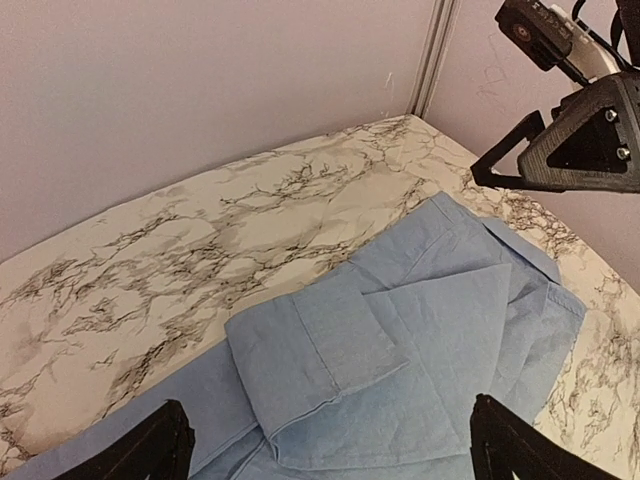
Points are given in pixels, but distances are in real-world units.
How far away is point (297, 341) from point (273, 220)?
0.178 meters

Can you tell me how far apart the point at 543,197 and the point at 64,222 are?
76.4 cm

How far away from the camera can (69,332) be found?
0.893 ft

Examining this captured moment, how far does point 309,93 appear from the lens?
19.63 inches

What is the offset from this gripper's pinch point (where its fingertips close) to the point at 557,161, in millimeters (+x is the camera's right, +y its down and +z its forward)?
(118, -97, 50)

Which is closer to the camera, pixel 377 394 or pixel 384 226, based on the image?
pixel 377 394

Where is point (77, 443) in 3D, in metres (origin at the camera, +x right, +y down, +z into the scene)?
(-0.213, 0.168, 0.200)

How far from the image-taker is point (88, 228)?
36.6 centimetres

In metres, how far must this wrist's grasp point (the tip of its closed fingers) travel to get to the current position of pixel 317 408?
0.158

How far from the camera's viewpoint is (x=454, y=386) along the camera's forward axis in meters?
0.274

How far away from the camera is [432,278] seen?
0.366m

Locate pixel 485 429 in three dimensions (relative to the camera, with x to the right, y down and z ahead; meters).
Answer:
(0.046, 0.053, 0.081)

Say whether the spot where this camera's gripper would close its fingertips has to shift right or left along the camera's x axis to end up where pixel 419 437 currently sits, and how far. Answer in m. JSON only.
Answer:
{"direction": "right", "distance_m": 0.076}

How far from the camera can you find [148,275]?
334mm

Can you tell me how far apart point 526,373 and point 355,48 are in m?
0.526

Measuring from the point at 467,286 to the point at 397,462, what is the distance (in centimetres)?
20.8

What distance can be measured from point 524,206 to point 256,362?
19.38 inches

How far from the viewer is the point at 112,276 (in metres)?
0.326

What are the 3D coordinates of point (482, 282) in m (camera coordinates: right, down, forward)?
(0.182, 0.042, 0.364)

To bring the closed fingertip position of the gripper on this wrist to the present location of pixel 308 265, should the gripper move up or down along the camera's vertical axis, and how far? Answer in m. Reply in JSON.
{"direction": "up", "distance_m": 0.033}

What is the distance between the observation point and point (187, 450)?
89 millimetres

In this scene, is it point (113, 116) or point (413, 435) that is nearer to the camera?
point (413, 435)

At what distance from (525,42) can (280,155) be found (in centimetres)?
39.2

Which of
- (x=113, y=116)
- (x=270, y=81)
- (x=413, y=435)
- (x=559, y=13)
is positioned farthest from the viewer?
(x=270, y=81)

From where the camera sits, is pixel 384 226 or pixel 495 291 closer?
pixel 495 291

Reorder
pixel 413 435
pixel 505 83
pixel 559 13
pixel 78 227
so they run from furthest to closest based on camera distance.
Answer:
pixel 505 83
pixel 78 227
pixel 413 435
pixel 559 13

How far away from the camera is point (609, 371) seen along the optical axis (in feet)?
1.006
